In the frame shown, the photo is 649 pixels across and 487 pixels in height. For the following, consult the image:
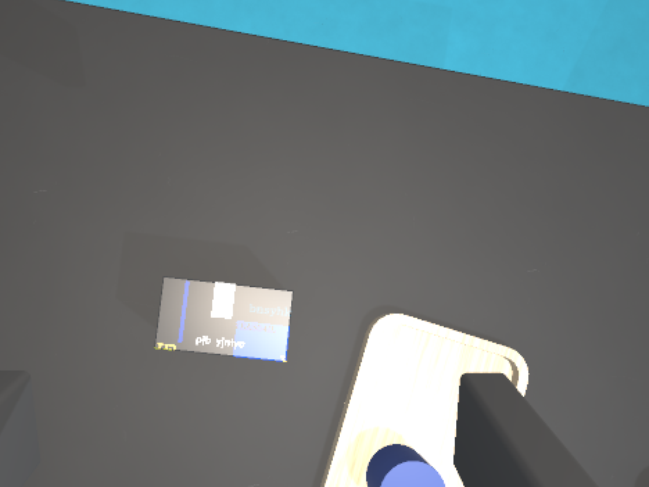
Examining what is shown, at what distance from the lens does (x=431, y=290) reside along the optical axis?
15.87 inches

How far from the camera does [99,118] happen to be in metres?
0.381

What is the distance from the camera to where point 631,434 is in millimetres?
414

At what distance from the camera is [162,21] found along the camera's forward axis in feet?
1.292

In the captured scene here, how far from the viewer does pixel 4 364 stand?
35.8 cm

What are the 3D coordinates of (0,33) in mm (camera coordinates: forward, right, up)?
(377, -229, 147)

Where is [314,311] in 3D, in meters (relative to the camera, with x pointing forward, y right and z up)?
(0.390, -0.008, -0.049)

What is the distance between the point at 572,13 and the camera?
133.4cm

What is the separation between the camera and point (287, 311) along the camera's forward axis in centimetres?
32.3

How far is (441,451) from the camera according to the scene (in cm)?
39.0
